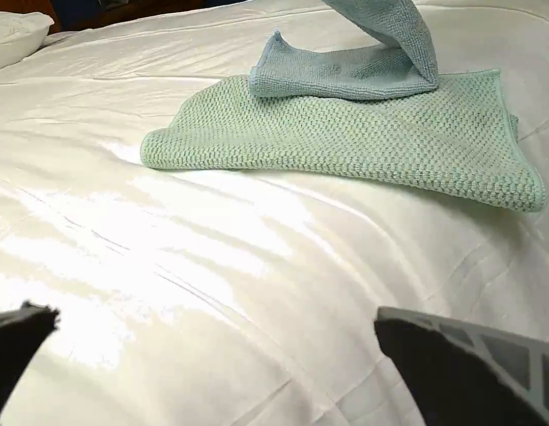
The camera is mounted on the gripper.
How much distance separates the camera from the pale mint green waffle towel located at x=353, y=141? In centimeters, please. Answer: 33.4 cm
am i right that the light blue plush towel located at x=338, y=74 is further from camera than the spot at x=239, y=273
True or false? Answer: True
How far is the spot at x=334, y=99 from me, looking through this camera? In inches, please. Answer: 15.0 in
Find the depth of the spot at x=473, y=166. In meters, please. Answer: 0.314 m
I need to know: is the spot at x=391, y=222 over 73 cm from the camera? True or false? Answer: False
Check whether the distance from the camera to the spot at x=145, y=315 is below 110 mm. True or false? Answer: False
